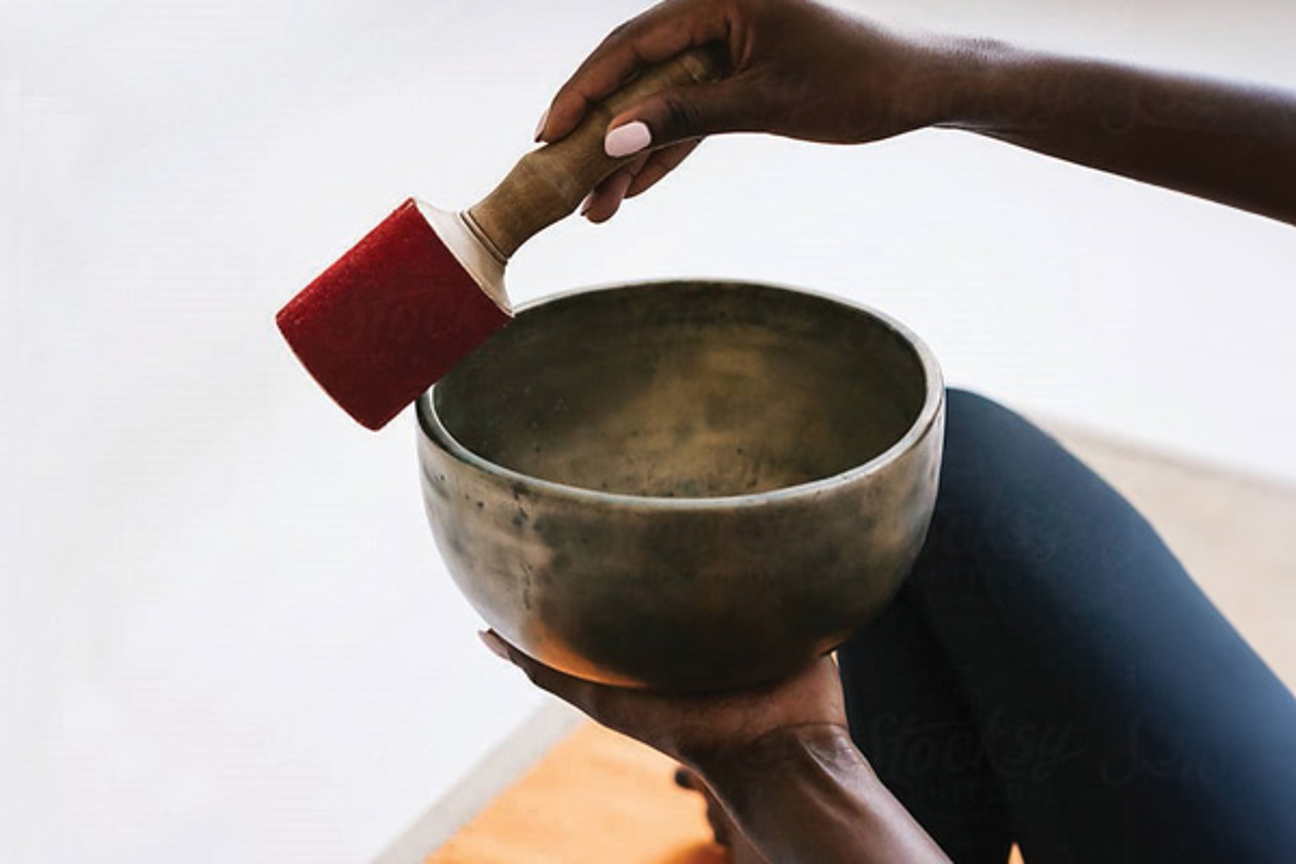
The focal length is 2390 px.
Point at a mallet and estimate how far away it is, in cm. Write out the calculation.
Location: (446, 266)
Edge pixels: (316, 379), (700, 50)
Apparent span = sqrt((700 - 316)^2 + (379 - 50)^2) = 506 px
Physical span ≈ 18.9 cm
Depth = focal length * physical span / apparent span = 2390 * 18.9 / 506 = 89.3 cm
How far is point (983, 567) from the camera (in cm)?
108.2
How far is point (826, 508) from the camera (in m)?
0.857
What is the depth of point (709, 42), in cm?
93.7
